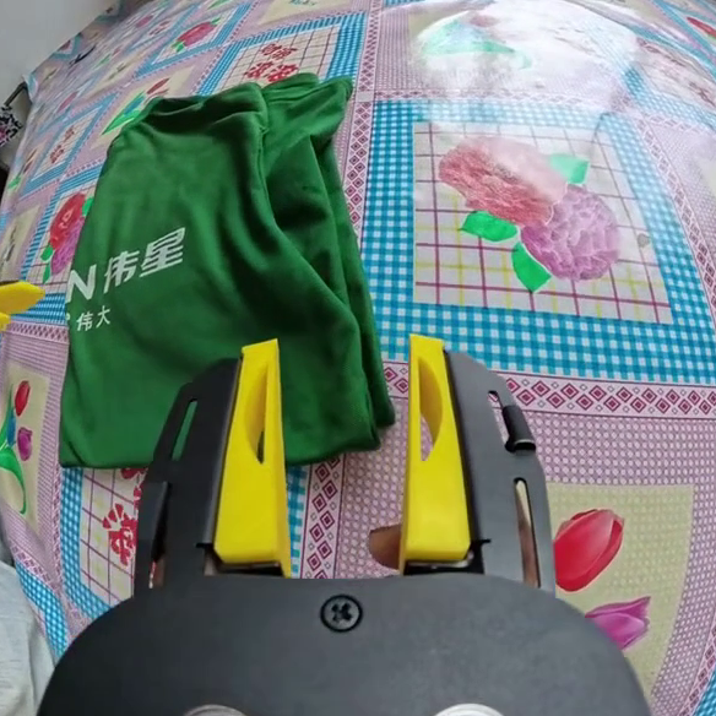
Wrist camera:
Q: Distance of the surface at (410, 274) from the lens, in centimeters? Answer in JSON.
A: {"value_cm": 21.9}
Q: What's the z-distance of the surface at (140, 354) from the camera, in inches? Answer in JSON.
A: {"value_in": 9.2}
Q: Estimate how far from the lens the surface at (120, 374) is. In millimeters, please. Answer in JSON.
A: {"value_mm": 235}
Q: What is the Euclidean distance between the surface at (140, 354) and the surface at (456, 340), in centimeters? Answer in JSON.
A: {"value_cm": 22.7}
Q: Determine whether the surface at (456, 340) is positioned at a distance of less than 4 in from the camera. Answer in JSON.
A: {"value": false}
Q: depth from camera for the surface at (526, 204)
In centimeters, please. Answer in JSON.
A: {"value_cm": 21.5}
